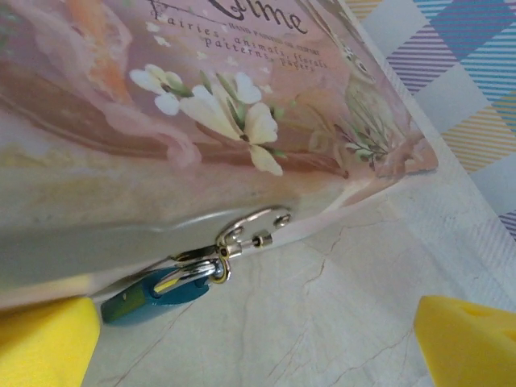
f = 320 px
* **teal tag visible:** 1.
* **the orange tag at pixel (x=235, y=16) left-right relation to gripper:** Not in this picture.
